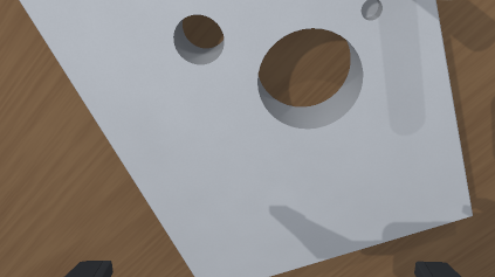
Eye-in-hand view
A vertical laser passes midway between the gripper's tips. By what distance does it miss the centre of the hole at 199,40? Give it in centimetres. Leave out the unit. 5
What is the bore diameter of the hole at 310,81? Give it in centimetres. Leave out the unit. 5
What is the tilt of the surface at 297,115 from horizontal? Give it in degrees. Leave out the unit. 90
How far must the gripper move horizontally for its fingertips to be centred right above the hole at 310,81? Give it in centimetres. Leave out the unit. 3
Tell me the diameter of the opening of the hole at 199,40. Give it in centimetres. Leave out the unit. 2
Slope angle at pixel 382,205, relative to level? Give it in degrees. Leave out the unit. 0
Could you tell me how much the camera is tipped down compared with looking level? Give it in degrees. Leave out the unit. 62
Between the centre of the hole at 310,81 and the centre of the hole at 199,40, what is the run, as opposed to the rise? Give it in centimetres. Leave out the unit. 5
